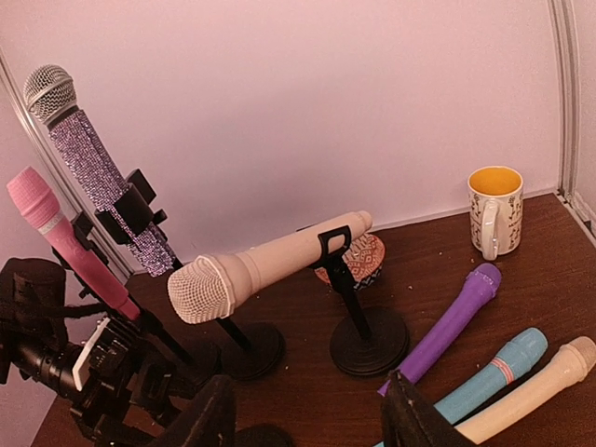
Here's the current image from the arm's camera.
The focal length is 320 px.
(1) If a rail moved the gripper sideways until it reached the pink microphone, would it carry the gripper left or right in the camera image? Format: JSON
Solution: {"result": "left"}
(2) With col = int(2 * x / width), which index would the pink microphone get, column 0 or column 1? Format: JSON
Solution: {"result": "column 0"}
